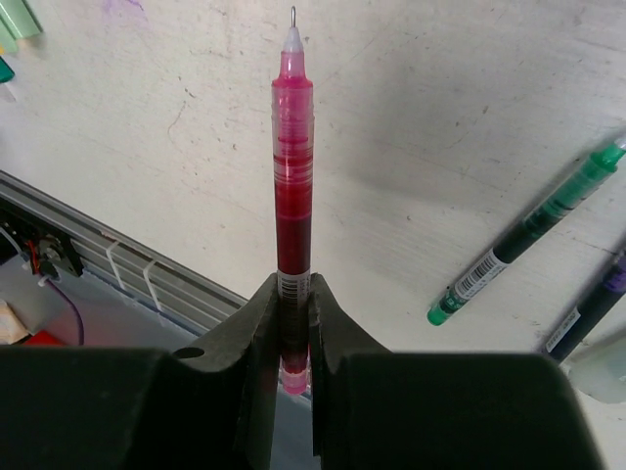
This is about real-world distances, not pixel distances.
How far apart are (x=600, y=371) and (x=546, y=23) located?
143 mm

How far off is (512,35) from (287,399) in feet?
1.21

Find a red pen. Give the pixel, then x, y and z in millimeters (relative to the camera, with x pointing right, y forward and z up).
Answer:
(293,167), at (-4, 87, 17)

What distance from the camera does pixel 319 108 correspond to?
6.36 inches

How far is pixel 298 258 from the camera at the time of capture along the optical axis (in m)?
0.10

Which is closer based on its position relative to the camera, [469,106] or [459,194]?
[469,106]

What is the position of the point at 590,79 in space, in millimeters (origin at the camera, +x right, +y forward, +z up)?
(82, 113, 48)

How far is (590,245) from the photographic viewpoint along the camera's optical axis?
143 mm

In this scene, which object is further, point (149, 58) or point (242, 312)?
point (149, 58)

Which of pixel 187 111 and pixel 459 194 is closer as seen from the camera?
pixel 459 194

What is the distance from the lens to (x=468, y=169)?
14.8cm

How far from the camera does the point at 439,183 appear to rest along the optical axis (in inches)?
6.19

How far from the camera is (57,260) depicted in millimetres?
432

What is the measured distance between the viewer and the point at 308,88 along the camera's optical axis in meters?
0.08

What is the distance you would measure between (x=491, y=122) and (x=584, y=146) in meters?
0.03

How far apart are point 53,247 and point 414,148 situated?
1.367 feet

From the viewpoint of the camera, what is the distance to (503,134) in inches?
5.26

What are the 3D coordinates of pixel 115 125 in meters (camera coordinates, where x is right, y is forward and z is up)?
(-0.122, 0.235, 0.071)
